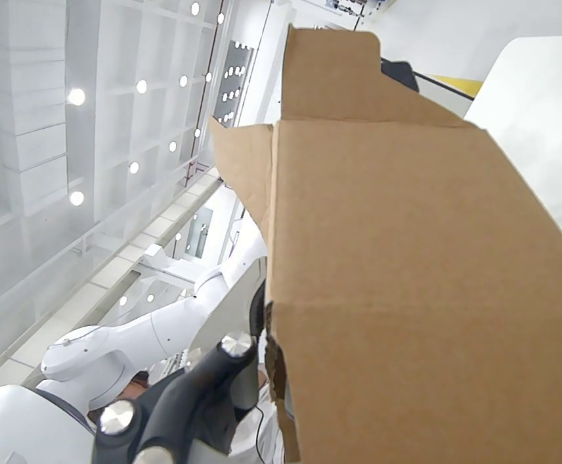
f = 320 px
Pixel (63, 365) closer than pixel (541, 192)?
No.
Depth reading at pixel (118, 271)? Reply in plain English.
Estimated at 546.6 cm.
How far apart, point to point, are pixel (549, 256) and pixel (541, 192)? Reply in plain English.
~30.0 cm
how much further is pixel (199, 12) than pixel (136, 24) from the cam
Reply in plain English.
Depth difference is 102.2 cm.
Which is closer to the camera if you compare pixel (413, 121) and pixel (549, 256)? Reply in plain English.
Pixel (549, 256) is closer to the camera.
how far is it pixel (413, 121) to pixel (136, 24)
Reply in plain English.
I'd say 601.3 cm.
